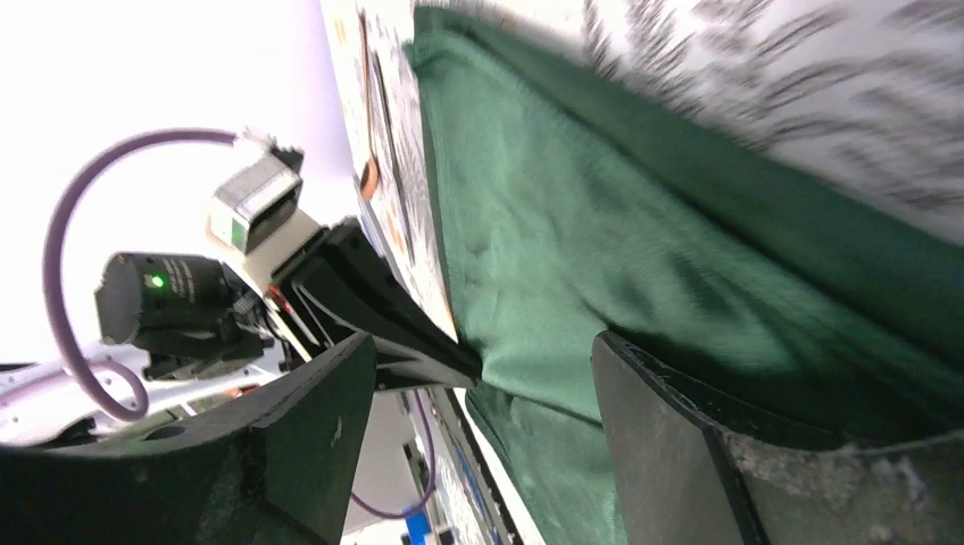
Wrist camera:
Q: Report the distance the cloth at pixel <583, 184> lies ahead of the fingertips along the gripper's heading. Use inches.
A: 1.0 in.
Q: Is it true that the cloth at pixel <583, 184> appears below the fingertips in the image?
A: No.
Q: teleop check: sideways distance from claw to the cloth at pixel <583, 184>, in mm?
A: 27 mm right.
